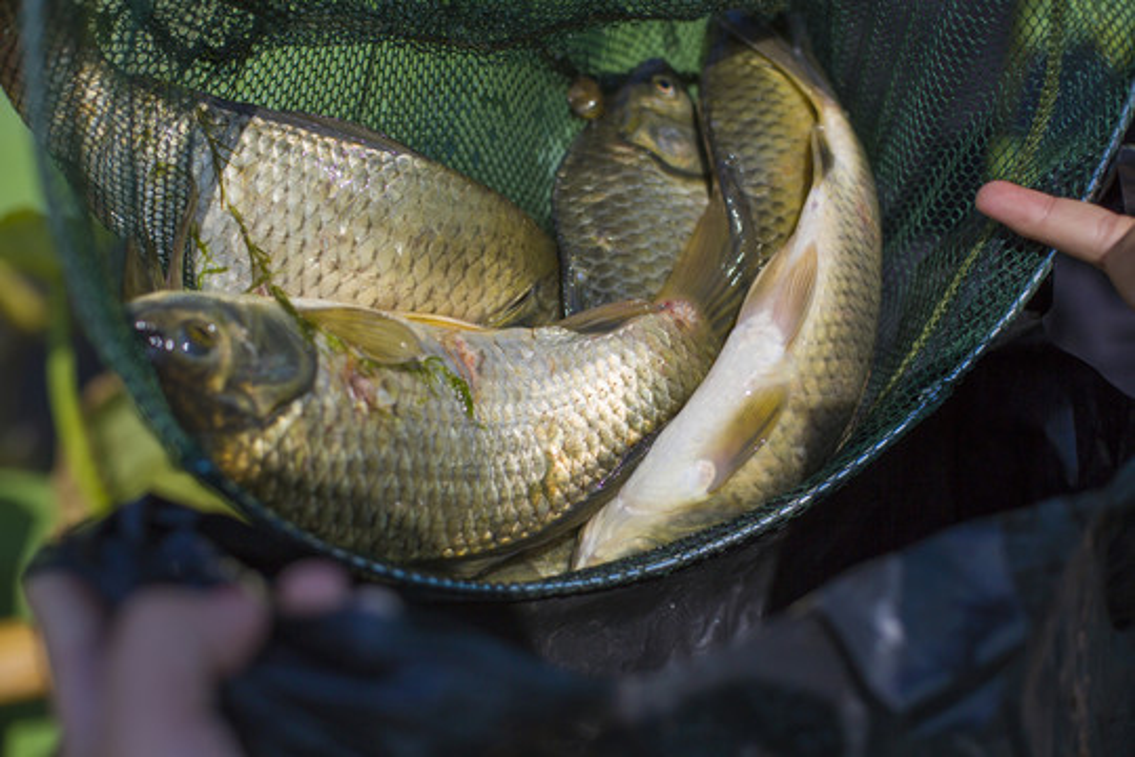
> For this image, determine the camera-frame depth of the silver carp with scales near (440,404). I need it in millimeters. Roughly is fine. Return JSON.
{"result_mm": 515}
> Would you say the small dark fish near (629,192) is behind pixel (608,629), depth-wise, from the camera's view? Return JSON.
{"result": true}
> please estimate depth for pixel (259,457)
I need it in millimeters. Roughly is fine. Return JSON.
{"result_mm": 472}
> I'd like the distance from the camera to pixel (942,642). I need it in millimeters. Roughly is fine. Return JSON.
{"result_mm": 358}
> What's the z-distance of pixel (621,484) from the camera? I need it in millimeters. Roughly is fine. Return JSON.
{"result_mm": 565}
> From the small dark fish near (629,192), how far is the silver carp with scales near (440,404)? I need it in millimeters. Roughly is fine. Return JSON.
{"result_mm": 166}
